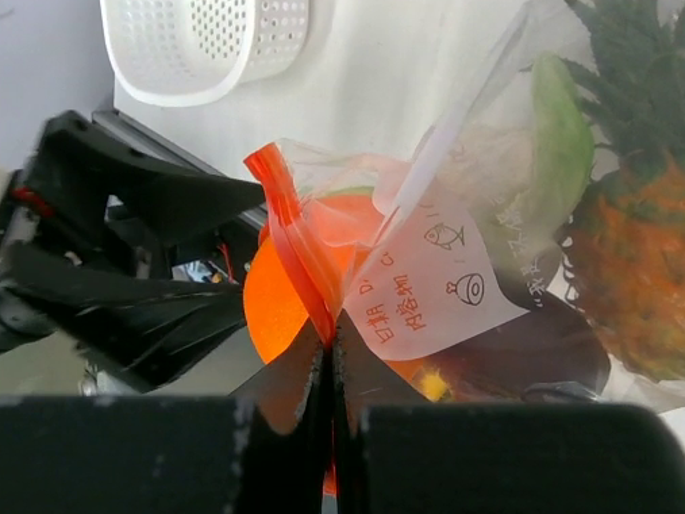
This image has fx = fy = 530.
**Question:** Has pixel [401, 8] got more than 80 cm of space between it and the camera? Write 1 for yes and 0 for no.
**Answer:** 0

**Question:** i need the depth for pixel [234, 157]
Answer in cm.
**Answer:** 53.4 cm

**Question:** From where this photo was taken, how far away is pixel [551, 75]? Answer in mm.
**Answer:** 337 mm

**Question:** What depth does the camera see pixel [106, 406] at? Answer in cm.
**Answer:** 3.4 cm

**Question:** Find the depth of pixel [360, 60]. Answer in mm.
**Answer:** 404 mm

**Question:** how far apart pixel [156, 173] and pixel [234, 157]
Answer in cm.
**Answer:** 24.6 cm

